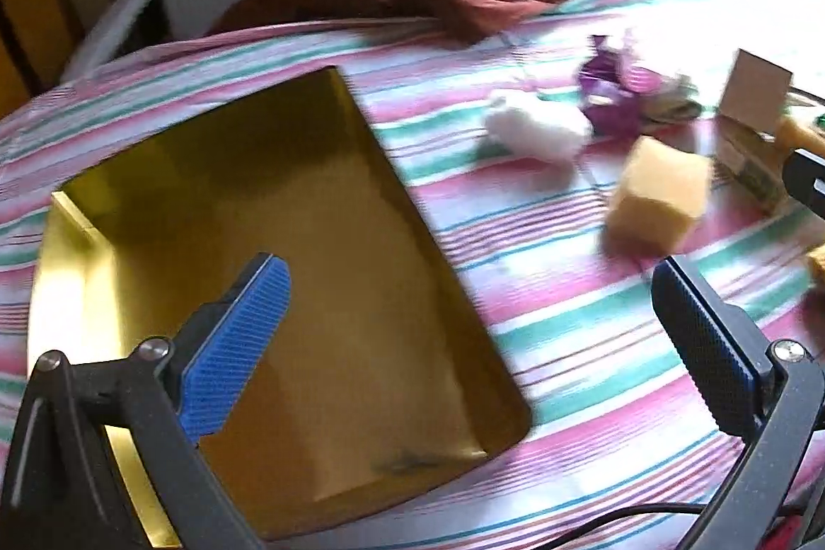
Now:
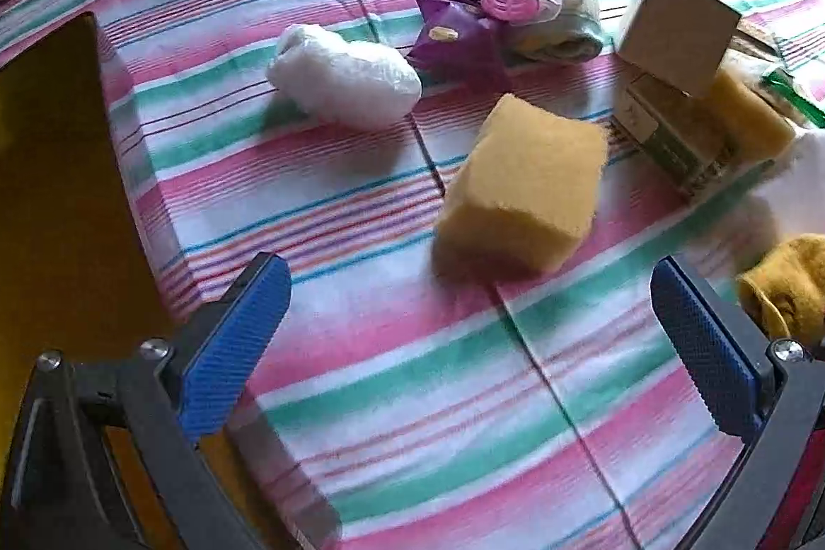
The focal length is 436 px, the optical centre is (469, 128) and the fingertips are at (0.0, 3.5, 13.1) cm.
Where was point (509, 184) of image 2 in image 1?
[653, 185]
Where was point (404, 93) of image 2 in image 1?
[580, 135]
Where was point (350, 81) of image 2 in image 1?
[544, 126]
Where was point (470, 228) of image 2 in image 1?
[627, 216]
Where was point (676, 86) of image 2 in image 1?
[758, 132]
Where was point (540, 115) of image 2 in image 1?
[668, 149]
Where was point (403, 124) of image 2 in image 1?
[572, 162]
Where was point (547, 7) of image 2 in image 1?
[667, 81]
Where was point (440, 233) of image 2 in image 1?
[605, 222]
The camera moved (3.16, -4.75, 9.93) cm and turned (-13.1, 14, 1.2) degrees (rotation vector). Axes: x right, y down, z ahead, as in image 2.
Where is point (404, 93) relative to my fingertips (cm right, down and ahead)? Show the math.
Match in image 1: (580, 135)
Lens distortion: small
With the camera's turn undone = (580, 135) rotated by (13.1, -14, -1.2) degrees = (471, 34)
Disparity in x = 471 - 404 = 67 px
Pixels from centre = 471 - 469 = 2 px
Depth = (focal length × move right - pixels from centre × move ahead) / disparity = (436 × 3.16 - 2 × 9.93) / 67 = (1377.76 - 19.86) / 67 = 1357.9 / 67 = 20.3 cm
Right of the camera = (x - centre x) × depth / focal length = (404 - 469) × 20.3 / 436 = -3.0 cm
Down from the camera = (y - centre y) × depth / focal length = (93 - 128) × 20.3 / 436 = -1.6 cm
Offset = (right, down, depth) - fingertips = (-3.0, -1.6, 20.3) - (0.0, 3.5, 13.1) = (-3.0, -5.1, 7.2) cm
If I closed now, would that point be between the fingertips? no
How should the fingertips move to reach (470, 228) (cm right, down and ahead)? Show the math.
Match in image 1: (627, 216)
Lens distortion: small
With the camera's turn undone = (627, 216) rotated by (13.1, -14, -1.2) degrees = (513, 111)
Disparity in y = 111 - 228 = -117 px
Pixels from centre = 111 - 128 = -17 px
Depth = (focal length × move down - pixels from centre × move ahead) / disparity = (436 × (-4.75) - (-17) × 9.93) / (-117) = (-2071 - (-168.81)) / (-117) = -1902.19 / (-117) = 16.3 cm
Right of the camera = (x - centre x) × depth / focal length = (470 - 469) × 16.3 / 436 = 0.0 cm
Down from the camera = (y - centre y) × depth / focal length = (228 - 128) × 16.3 / 436 = 3.7 cm
Offset = (right, down, depth) - fingertips = (0.0, 3.7, 16.3) - (0.0, 3.5, 13.1) = (0.0, 0.2, 3.2) cm
If I closed now, would that point be between the fingertips? no
